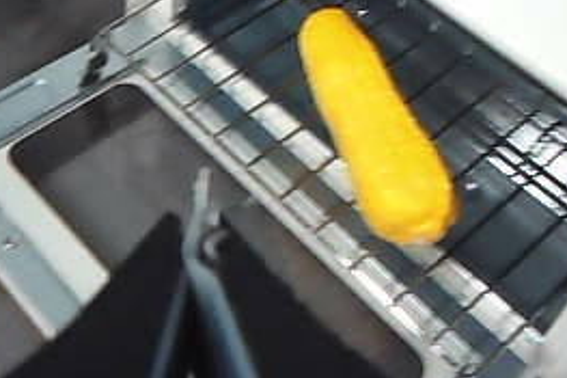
In normalised coordinates running from -1 at the right edge to +1 at the left edge, is the corn's horizontal coordinate positive or negative? negative
Splitting the image down the middle, would the left piece hold less or more of the corn than the right piece? less
